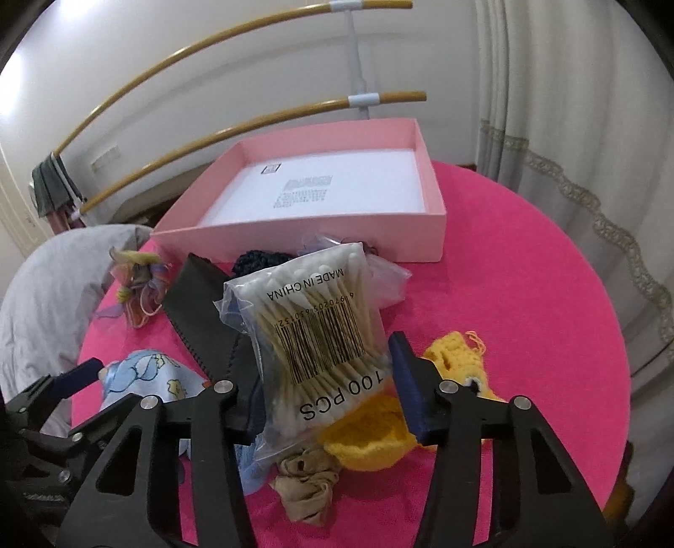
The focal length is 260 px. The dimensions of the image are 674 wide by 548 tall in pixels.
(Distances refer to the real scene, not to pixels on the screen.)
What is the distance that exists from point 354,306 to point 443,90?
4.910 ft

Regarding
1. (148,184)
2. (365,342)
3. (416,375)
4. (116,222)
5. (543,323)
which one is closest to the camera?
(416,375)

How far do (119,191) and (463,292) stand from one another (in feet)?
6.427

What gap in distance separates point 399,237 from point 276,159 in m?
0.281

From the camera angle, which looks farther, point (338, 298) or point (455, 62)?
point (455, 62)

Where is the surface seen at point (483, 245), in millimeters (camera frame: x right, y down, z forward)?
(125, -22, 191)

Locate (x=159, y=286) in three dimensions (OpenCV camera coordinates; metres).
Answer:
(-0.155, 0.013, 0.195)

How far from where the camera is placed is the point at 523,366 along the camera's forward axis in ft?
0.395

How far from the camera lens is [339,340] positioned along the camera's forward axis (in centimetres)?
9.9

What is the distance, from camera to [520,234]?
192 mm

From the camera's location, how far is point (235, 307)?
0.096 m

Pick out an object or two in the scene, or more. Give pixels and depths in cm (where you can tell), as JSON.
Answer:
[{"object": "cloth", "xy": [148, 375]}, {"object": "beige stocking", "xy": [308, 485], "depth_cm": 8.3}, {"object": "open pink box", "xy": [295, 236], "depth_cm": 18.8}]

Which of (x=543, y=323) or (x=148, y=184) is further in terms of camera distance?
(x=148, y=184)

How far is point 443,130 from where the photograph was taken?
1249 mm

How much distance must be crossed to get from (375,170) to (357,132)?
7.8 centimetres

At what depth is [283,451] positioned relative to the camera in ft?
0.294

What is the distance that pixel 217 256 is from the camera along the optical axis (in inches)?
8.71

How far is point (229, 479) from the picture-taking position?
0.140ft
